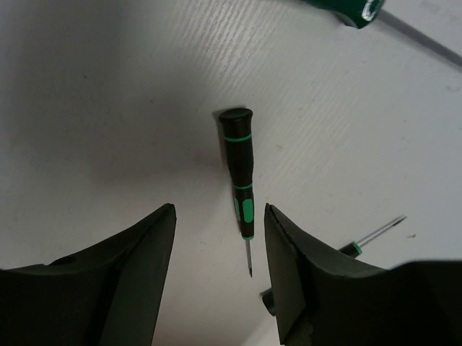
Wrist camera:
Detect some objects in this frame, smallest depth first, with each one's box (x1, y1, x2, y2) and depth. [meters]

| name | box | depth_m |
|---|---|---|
| green handled screwdriver | [219, 108, 254, 277] | 0.155 |
| black precision screwdriver | [339, 216, 407, 258] | 0.247 |

